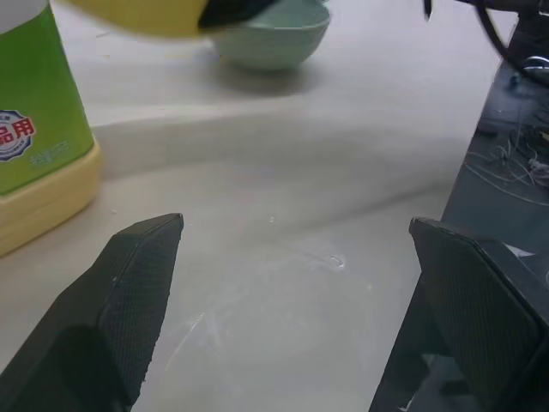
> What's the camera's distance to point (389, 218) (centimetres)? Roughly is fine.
22
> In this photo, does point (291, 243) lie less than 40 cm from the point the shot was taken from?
yes
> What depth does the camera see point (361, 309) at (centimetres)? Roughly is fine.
17
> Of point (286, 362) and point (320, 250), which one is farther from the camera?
point (320, 250)
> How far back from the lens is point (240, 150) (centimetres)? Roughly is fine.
25
